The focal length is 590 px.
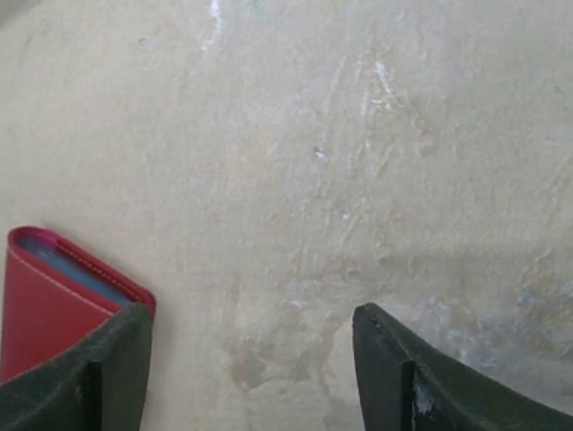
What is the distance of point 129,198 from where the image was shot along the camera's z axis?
0.226 m

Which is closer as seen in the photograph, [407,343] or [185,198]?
[407,343]

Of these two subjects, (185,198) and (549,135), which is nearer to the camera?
(549,135)

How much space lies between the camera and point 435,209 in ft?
0.544

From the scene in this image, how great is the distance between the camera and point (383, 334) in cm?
12.0

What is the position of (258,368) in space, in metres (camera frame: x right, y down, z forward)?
(-0.010, 0.055, 0.207)

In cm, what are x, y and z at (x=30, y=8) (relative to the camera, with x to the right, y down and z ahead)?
(-10.3, -8.3, 23.7)

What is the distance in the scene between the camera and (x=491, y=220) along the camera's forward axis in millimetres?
158

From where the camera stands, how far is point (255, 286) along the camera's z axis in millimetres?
202

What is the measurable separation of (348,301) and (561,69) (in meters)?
0.086

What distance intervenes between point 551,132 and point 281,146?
0.077 metres

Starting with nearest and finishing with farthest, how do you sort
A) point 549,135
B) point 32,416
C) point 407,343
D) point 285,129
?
point 32,416 → point 407,343 → point 549,135 → point 285,129

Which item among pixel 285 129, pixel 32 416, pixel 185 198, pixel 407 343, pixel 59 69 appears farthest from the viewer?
pixel 59 69

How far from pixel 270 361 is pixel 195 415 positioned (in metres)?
0.047

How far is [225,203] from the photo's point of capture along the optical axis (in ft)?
0.664

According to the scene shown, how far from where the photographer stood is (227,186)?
0.660 ft

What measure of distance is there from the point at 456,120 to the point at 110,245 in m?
0.144

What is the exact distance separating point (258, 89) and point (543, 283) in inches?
3.96

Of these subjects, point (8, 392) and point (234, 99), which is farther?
point (234, 99)

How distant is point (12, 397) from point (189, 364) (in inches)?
5.65

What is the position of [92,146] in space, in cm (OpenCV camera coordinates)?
(-7.7, -2.7, 23.2)

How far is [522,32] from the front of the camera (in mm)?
148

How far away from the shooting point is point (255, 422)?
212 millimetres
